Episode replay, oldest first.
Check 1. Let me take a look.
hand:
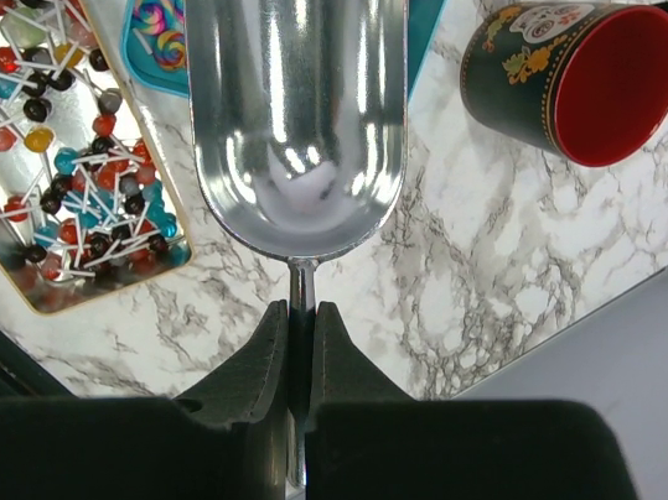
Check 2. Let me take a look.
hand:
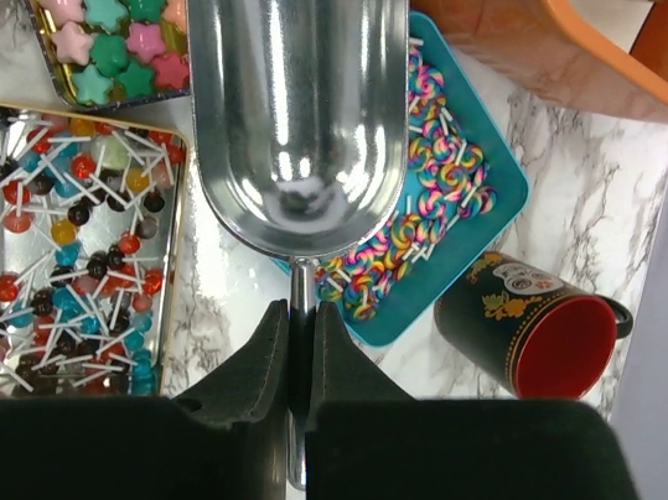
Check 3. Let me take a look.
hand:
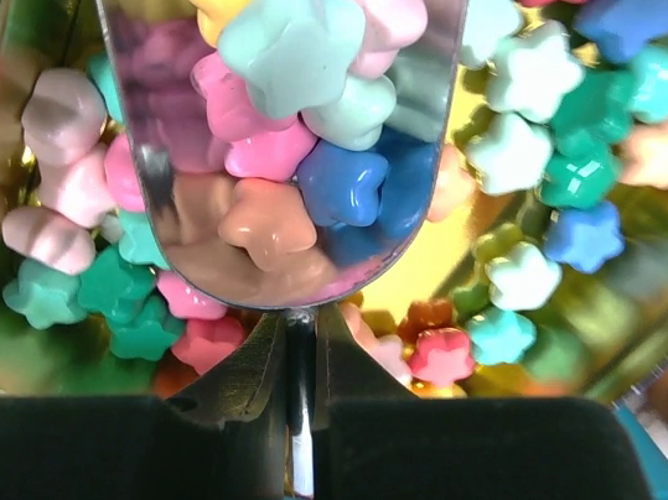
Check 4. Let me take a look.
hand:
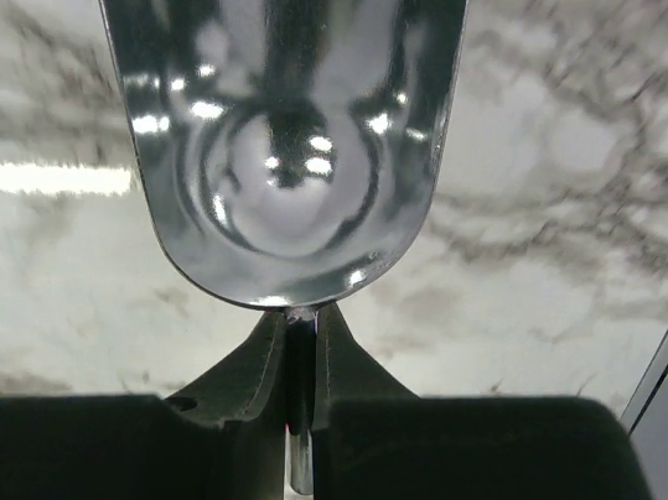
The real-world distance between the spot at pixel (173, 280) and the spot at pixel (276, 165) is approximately 0.11 metres.
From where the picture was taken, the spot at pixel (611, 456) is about 0.03 metres away.
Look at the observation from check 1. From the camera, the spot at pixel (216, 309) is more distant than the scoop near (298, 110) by 0.30 metres.
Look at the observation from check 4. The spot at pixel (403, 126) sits 0.10 metres from the camera.
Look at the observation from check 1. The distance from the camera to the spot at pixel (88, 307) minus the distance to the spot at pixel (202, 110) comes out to 0.26 metres.
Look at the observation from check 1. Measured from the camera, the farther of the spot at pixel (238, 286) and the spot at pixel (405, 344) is the spot at pixel (405, 344).
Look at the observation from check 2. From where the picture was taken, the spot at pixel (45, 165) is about 0.29 metres away.
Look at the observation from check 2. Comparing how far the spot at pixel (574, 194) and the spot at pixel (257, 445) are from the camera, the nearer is the spot at pixel (257, 445).
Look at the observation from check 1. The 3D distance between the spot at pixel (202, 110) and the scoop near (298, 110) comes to 0.03 metres.
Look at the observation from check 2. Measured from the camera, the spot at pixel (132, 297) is 0.34 metres away.
